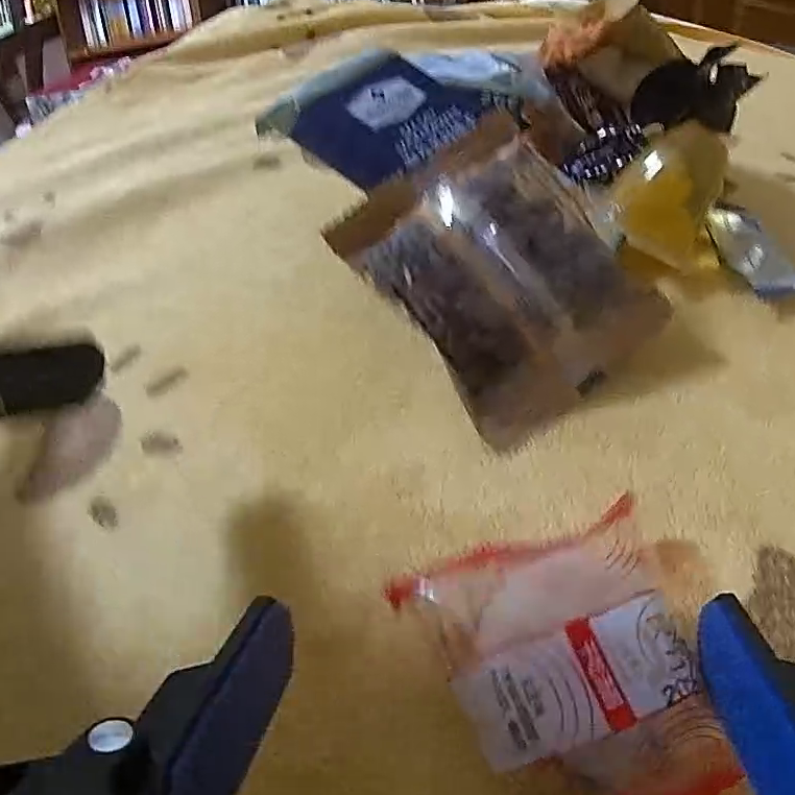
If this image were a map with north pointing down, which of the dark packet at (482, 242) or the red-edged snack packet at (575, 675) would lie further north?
the red-edged snack packet
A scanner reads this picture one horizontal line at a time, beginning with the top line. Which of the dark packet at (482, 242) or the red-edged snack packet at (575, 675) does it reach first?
the dark packet
